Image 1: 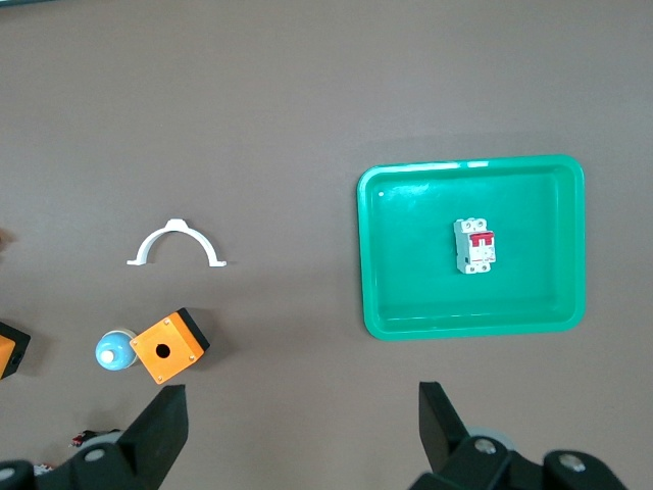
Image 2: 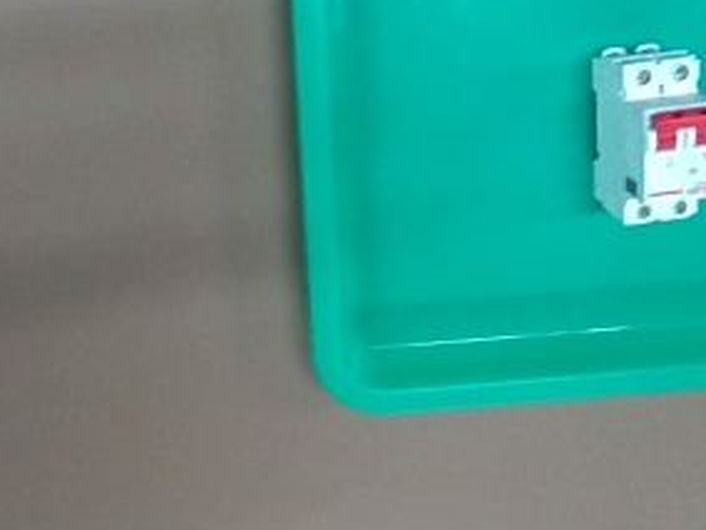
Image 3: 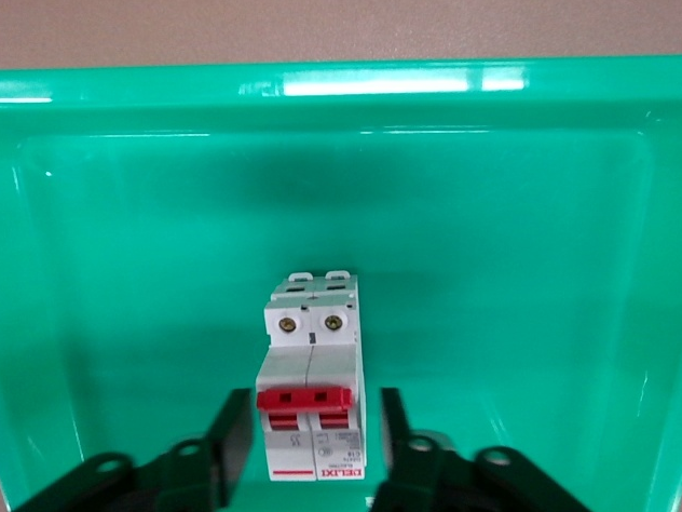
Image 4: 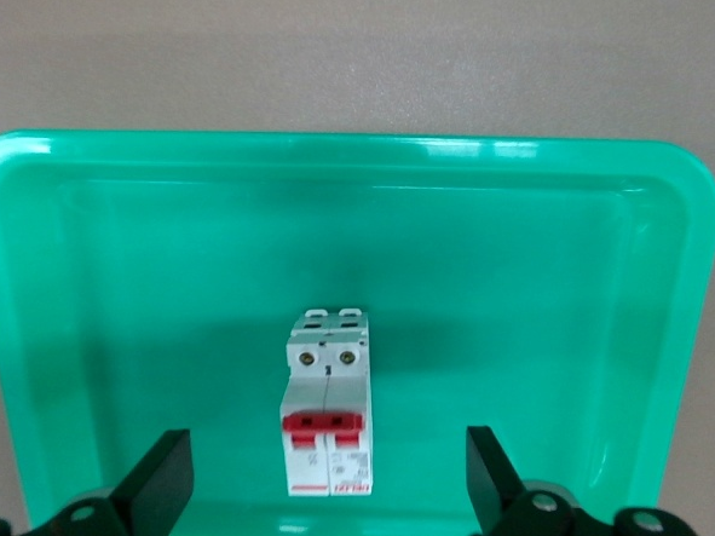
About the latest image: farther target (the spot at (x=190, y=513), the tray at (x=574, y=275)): the spot at (x=190, y=513)
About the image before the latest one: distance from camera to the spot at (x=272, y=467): 6 in
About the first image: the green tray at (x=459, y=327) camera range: 23 in
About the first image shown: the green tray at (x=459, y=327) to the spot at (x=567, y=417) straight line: 10 in
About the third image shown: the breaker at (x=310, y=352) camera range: 6 in
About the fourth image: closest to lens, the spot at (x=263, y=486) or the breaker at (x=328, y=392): the breaker at (x=328, y=392)
